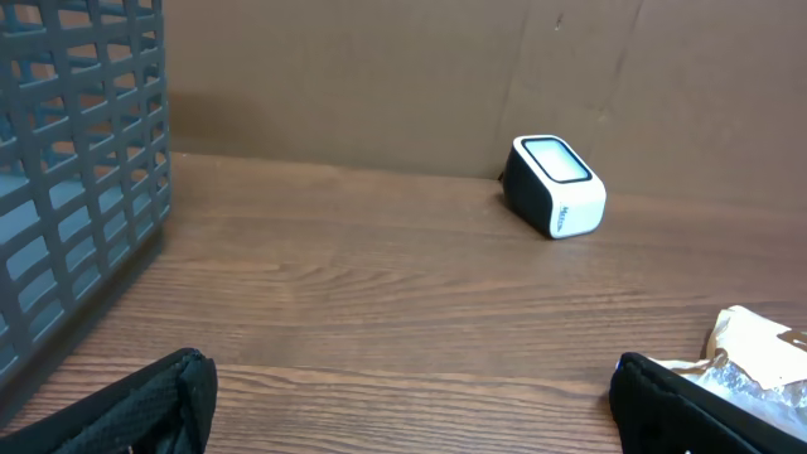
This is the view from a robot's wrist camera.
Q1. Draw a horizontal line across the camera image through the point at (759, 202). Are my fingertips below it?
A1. yes

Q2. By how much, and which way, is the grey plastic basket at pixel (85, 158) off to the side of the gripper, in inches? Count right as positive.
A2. -7.7

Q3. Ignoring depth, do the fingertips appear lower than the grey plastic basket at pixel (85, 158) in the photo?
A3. yes

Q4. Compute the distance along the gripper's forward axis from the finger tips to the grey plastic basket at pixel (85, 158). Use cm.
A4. 17.2

